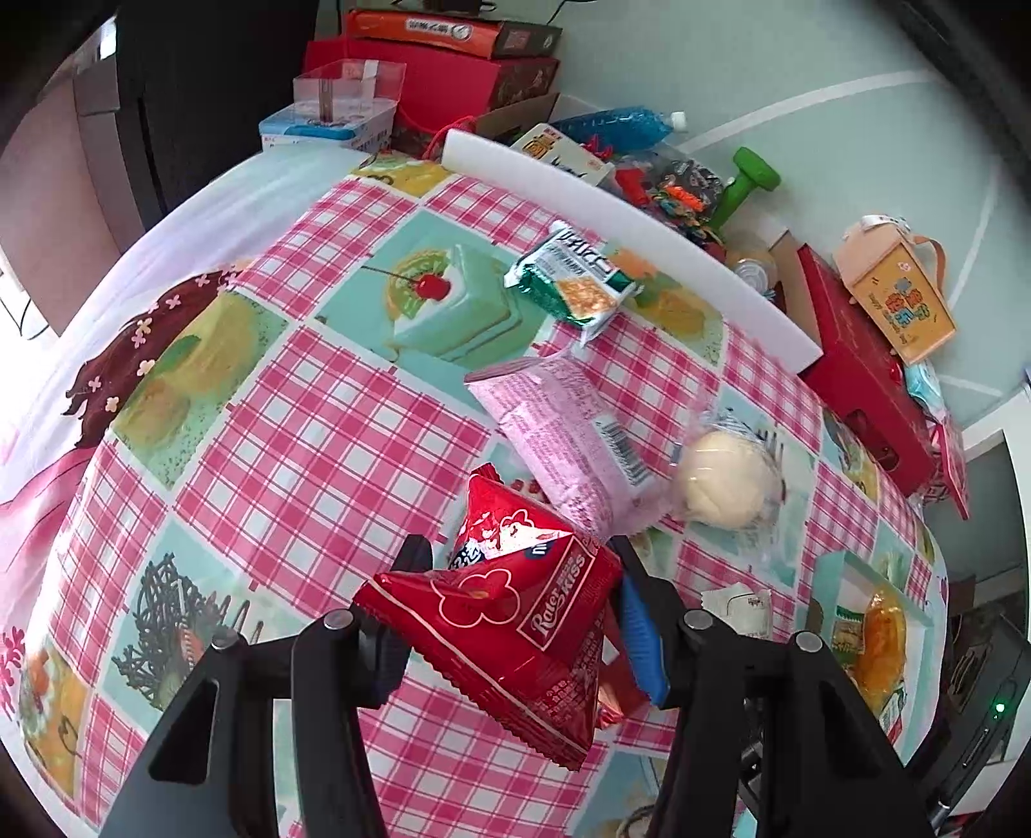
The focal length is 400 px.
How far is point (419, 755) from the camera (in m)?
0.131
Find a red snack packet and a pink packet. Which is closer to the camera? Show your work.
Red snack packet: at (510, 619), depth ≈ 7.1 cm
Pink packet: at (561, 432), depth ≈ 17.5 cm
Comparison: 7.1 < 17.5
Answer: red snack packet
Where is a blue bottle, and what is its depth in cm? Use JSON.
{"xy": [613, 126], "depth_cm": 38.2}
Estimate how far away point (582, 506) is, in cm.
17.1
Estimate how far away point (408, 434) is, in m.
0.189
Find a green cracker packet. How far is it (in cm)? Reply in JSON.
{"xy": [574, 278], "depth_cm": 21.9}
